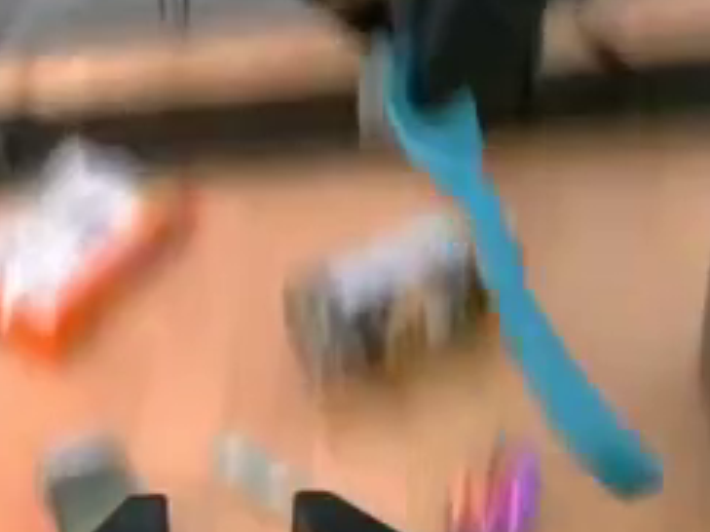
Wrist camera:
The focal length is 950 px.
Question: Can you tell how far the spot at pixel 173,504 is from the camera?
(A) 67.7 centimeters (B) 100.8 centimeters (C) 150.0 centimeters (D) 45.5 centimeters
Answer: (D) 45.5 centimeters

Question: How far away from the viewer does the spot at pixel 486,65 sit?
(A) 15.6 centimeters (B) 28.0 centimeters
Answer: (B) 28.0 centimeters

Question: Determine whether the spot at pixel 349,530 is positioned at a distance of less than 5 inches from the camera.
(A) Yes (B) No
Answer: (A) Yes

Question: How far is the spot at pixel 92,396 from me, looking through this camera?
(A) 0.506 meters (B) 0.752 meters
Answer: (A) 0.506 meters

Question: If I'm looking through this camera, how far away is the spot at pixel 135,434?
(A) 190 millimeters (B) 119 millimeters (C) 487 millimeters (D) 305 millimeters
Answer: (C) 487 millimeters

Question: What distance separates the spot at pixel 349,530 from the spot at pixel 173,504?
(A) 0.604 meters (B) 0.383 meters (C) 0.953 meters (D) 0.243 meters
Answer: (B) 0.383 meters

